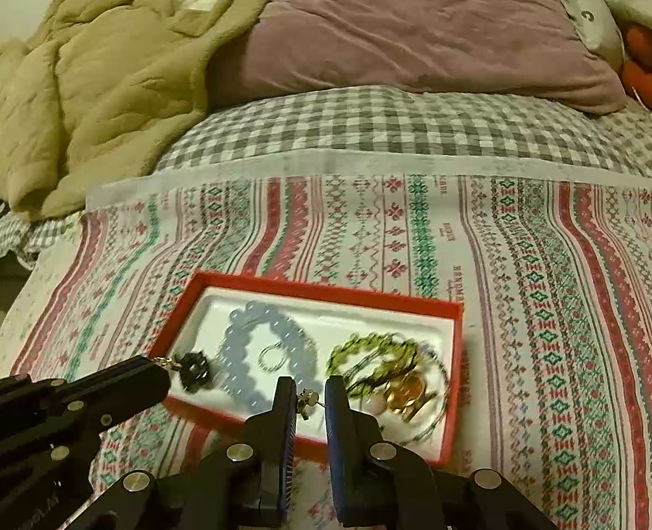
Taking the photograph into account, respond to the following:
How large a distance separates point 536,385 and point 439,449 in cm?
9.6

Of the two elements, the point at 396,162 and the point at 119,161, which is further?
the point at 119,161

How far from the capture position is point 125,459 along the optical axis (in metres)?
0.183

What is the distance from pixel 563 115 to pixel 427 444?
510mm

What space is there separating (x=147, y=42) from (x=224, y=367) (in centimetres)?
76.6

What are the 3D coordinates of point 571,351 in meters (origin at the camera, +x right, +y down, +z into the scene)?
(0.179, 0.057, 0.193)

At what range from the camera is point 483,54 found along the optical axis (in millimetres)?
457

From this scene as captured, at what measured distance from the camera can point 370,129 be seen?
1.231 ft

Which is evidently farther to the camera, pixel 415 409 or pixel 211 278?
pixel 211 278

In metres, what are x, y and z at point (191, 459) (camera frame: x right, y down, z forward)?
(-0.090, 0.128, 0.186)

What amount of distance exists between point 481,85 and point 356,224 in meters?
0.379

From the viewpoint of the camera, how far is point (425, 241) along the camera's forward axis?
0.286m

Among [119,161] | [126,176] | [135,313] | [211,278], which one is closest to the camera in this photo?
[211,278]

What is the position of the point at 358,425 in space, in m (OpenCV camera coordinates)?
(0.010, 0.046, 0.090)

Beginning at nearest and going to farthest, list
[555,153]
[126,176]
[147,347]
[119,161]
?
[147,347]
[555,153]
[126,176]
[119,161]

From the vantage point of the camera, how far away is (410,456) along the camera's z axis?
74 mm

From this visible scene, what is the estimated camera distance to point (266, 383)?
18.3 centimetres

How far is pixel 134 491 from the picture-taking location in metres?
0.054

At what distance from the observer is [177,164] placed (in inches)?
16.36

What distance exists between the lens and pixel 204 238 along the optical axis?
0.352 m

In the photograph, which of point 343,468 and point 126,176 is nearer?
point 343,468

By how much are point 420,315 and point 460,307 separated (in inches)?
1.00
